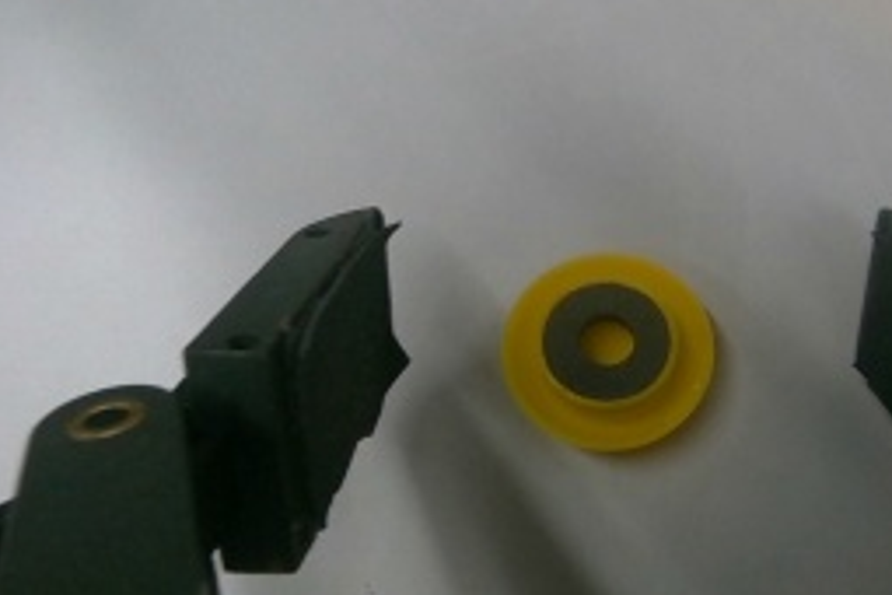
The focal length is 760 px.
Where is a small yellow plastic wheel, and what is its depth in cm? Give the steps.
Location: (610, 337)
Edge pixels: (501, 353), (711, 353)
Apparent size = 711 - 501 = 210 px
Real size: about 2.9 cm
Depth = focal length * real size / apparent size = 760 * 2.9 / 210 = 10.5 cm
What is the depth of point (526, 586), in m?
0.096
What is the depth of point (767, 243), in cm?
12.0
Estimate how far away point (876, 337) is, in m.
0.097
